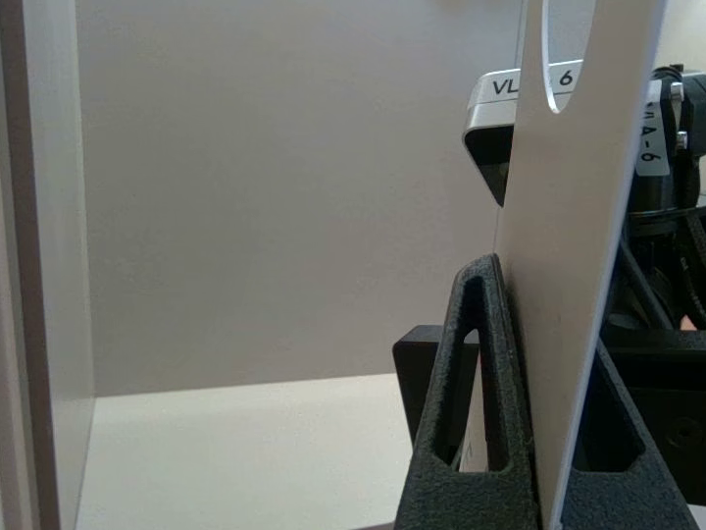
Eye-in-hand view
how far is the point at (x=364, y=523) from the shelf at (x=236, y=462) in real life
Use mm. ~220 mm
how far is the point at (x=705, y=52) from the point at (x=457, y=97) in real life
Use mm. ~493 mm
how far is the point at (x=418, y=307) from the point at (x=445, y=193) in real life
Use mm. ~212 mm
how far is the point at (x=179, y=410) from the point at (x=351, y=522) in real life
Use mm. ~372 mm
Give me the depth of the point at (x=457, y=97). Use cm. ~108.6 cm
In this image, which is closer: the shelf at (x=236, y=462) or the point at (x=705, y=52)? the shelf at (x=236, y=462)
